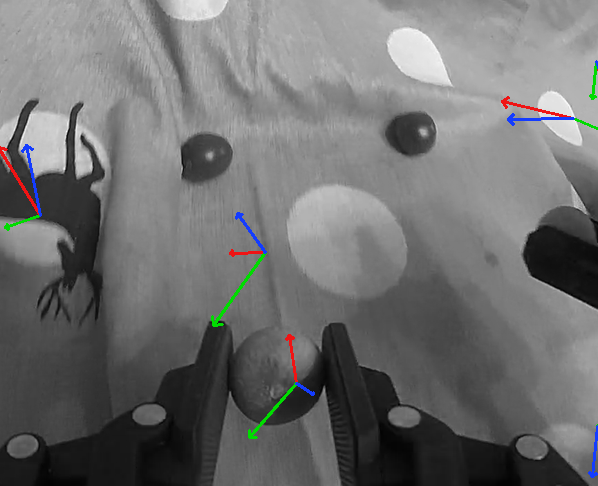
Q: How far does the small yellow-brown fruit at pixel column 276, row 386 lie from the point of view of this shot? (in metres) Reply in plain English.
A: The small yellow-brown fruit at pixel column 276, row 386 lies at roughly 0.10 m from the camera.
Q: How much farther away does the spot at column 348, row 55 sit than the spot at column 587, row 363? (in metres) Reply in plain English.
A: The spot at column 348, row 55 is farther from the camera than the spot at column 587, row 363 by 0.05 m.
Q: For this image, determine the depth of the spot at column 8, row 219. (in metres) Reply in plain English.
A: The camera depth at the spot at column 8, row 219 is 0.15 m.
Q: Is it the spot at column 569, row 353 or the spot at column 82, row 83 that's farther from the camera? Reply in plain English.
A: Of the spot at column 569, row 353 and the spot at column 82, row 83, the more distant from the viewpoint is the spot at column 569, row 353.
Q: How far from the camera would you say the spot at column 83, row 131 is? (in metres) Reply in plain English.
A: The spot at column 83, row 131 is at a depth of 0.18 m.
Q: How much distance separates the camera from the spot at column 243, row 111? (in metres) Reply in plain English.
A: The camera's distance to the spot at column 243, row 111 comes out to 0.24 m.
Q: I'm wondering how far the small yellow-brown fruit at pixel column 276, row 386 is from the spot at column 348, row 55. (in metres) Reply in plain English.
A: The distance separating the spot at column 348, row 55 and the small yellow-brown fruit at pixel column 276, row 386 is roughly 0.23 m.
